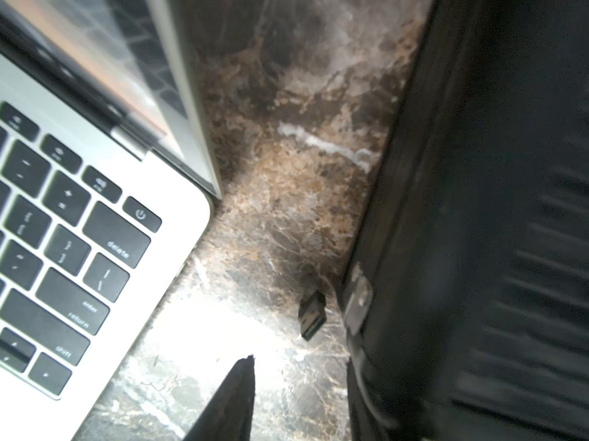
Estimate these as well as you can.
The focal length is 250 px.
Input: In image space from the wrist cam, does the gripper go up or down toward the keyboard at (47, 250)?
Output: Up from the camera's view.
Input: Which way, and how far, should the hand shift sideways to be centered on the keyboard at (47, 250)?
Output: That's 108 mm left.
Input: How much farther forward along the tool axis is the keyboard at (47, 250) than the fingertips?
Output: 27 mm.
